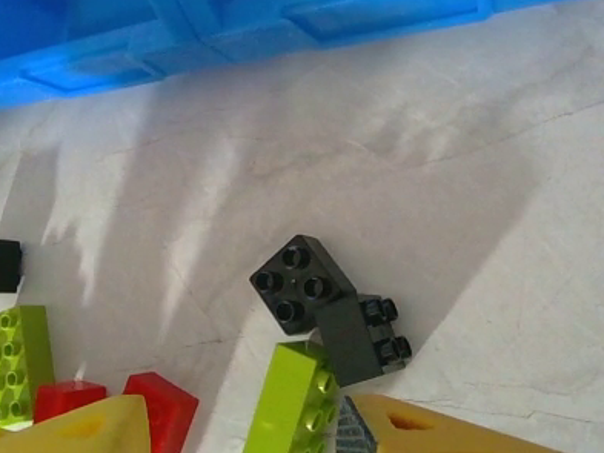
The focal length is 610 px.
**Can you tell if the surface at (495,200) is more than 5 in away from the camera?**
yep

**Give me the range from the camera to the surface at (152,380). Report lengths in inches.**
~11.6 in

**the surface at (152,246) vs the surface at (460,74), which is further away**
the surface at (152,246)

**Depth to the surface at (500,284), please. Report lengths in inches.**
~9.6 in

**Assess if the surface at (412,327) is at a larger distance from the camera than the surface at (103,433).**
yep

